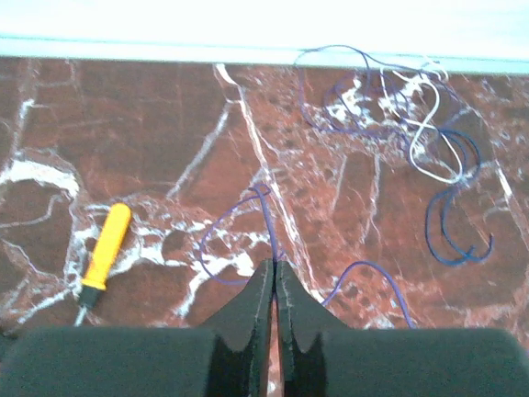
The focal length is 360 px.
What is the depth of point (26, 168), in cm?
30.8
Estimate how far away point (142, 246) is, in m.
0.312
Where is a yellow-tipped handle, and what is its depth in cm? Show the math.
Location: (116, 224)
Opposite edges: (92, 287), (123, 204)
Size in pixels = sqrt((123 - 92)^2 + (287 - 204)^2) = 89 px
Physical size: about 7.2 cm
Distance = focal length * physical size / size in pixels = 360 * 7.2 / 89 = 29.1 cm
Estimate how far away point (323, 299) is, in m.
0.335
